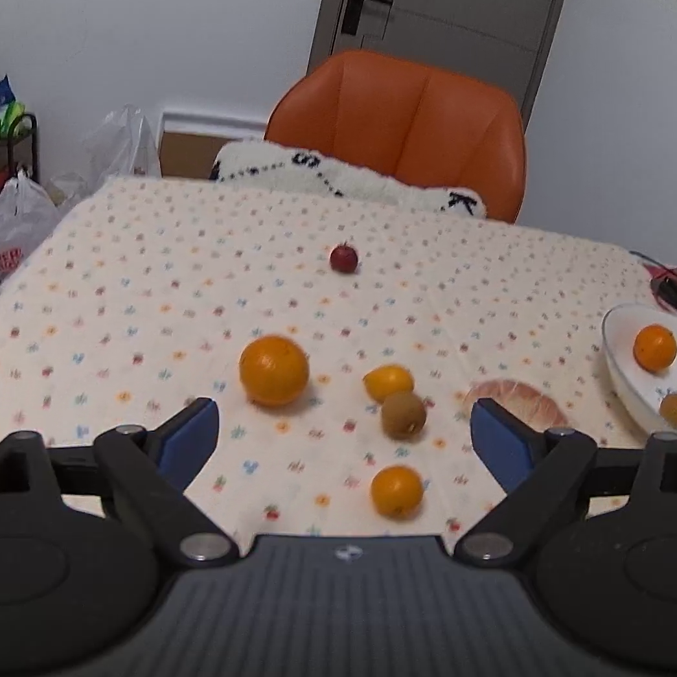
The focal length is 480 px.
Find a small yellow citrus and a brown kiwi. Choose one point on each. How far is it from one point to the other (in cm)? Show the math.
Small yellow citrus: pixel (389, 381), depth ≈ 27.2 cm
Brown kiwi: pixel (403, 414), depth ≈ 24.7 cm
Offset across the image ≈ 1.4 cm
Depth offset = 27.2 − 24.7 = 2.5 cm
Total distance = √(offset across the image² + depth offset²) = √(1.4² + 2.5²) = 2.9 cm
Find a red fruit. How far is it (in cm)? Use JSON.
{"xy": [343, 257], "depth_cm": 39.5}
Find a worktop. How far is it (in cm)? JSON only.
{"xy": [144, 273], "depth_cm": 33.9}
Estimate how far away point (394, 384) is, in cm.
27.2
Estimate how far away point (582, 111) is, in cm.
140.7
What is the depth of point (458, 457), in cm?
25.4
